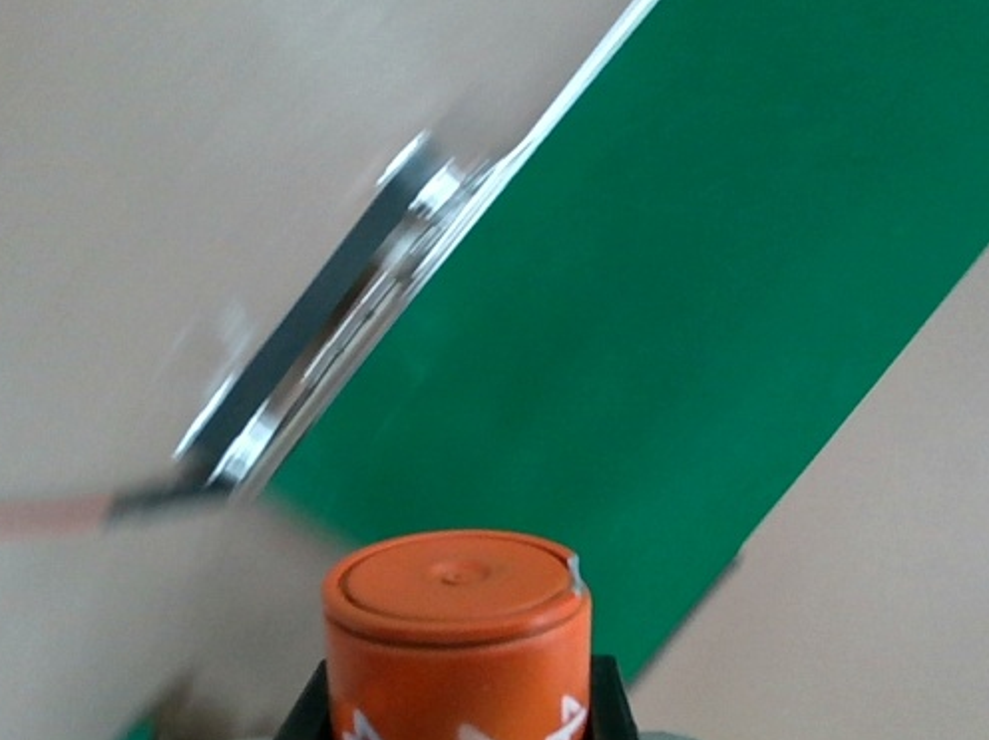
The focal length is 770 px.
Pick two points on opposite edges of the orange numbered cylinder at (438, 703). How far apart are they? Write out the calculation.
True span ≈ 4.1 cm
Endpoints: (331, 703), (588, 703)
Span in the image = 588 - 331 = 257 px
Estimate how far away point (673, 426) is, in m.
0.264
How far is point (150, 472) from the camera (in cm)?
29.4
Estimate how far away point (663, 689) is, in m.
0.377
